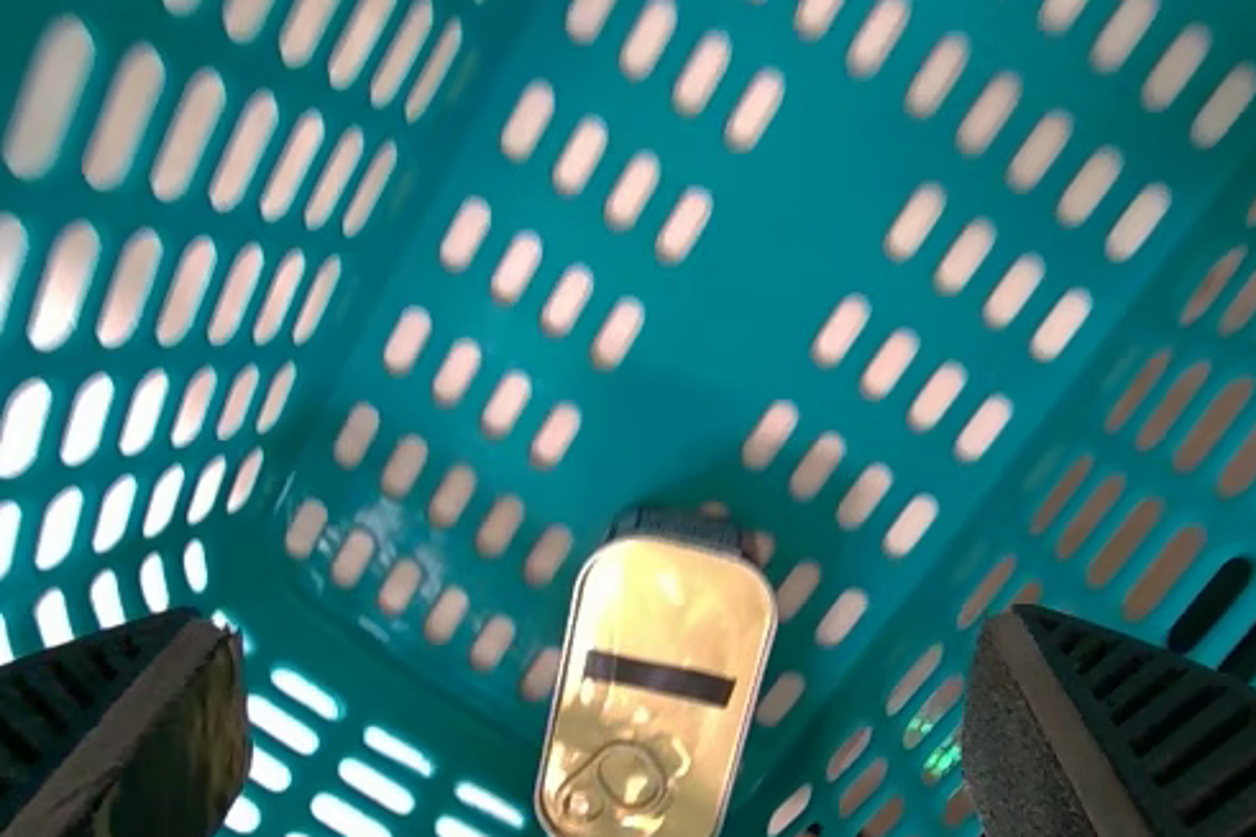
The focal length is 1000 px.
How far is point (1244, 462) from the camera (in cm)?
21.5
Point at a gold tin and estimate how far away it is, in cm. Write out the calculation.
Location: (658, 694)
Edge pixels: (559, 663), (752, 711)
Apparent span = √((752 - 559)² + (711 - 663)²) = 199 px
Real span ≈ 5.6 cm
Depth = focal length · real span / apparent span = 1000 · 5.6 / 199 = 28.1 cm
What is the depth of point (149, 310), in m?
0.212
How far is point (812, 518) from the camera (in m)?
0.316
